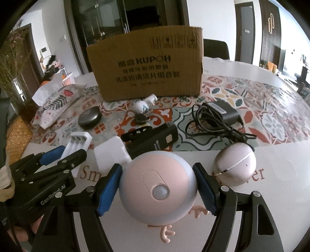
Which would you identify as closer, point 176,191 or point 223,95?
point 176,191

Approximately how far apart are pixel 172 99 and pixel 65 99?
33.1 cm

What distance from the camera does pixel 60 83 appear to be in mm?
293

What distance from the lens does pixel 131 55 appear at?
0.182 meters

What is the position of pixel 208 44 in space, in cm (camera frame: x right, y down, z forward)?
(35.3, -60.4, 58.9)

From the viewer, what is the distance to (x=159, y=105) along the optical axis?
23.8 centimetres

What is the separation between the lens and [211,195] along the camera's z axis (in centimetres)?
6.6

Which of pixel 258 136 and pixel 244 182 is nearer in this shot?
pixel 244 182

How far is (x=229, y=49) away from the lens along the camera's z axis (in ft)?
3.332

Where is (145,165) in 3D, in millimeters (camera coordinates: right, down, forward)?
(-9, 25, 93)

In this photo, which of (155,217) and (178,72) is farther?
(178,72)

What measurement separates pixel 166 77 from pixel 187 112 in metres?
0.078

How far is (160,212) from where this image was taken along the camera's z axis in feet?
0.242

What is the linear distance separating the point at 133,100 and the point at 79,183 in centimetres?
20.4

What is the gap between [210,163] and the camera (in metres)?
0.142

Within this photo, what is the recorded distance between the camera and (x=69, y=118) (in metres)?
0.267

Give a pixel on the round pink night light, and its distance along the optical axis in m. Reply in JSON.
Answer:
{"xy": [157, 183], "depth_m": 0.083}

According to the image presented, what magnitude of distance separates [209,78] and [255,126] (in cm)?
21.8
